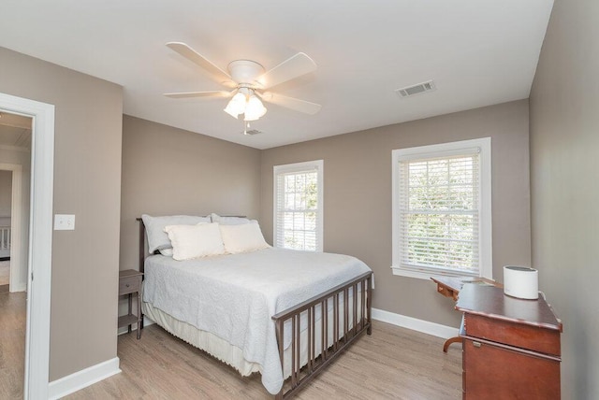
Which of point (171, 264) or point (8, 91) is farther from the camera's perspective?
point (171, 264)

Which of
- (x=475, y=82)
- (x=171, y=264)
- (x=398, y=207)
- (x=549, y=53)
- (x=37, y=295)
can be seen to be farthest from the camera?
(x=398, y=207)

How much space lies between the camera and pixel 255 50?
6.25 ft

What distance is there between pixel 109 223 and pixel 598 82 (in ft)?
10.0

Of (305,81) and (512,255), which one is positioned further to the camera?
(512,255)

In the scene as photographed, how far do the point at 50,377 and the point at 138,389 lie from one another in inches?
24.1

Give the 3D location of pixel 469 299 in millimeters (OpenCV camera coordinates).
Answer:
(838, 492, 1386)

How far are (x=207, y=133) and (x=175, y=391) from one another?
308cm

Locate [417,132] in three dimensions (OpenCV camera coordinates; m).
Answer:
(1.41, -0.81, 3.36)

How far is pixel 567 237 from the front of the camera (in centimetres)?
138

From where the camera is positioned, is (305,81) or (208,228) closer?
(305,81)

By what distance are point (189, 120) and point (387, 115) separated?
2.36 meters

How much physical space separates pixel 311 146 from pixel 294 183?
26.4 inches

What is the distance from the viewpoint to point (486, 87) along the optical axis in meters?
2.50

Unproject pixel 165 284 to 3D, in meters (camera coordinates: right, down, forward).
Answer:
(-1.36, 0.86, 2.86)

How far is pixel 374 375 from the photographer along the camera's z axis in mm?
2400

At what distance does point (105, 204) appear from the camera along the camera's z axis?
93.4 inches

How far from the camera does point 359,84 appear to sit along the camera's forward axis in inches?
96.1

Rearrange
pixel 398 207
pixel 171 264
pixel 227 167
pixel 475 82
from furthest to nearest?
pixel 227 167, pixel 398 207, pixel 171 264, pixel 475 82

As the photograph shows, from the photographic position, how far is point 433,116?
3.24m

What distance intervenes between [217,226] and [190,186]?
33.1 inches

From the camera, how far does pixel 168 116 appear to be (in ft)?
10.8

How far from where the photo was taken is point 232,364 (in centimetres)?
221
